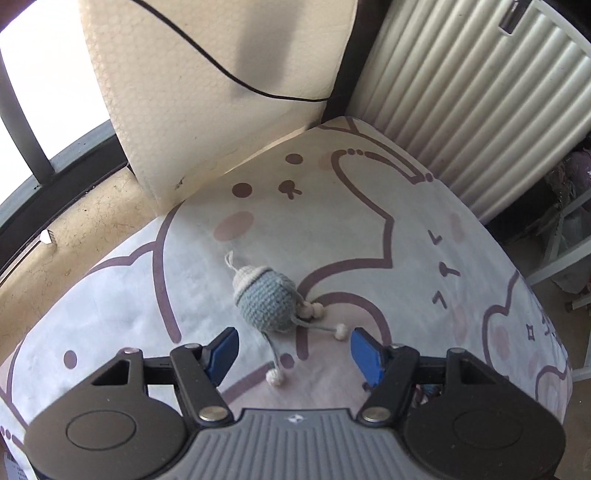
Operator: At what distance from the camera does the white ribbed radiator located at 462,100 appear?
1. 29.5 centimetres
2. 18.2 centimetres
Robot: 1.
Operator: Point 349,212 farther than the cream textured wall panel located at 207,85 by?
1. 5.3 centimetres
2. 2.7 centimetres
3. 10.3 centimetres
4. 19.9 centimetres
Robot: 3.
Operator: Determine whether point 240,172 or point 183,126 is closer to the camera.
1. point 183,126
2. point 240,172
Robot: 1.
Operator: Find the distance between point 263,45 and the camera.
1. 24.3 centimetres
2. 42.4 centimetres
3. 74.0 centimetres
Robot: 1.
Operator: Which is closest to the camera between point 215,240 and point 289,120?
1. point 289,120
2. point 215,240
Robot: 2.
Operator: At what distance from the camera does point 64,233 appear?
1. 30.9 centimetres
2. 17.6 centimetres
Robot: 1.
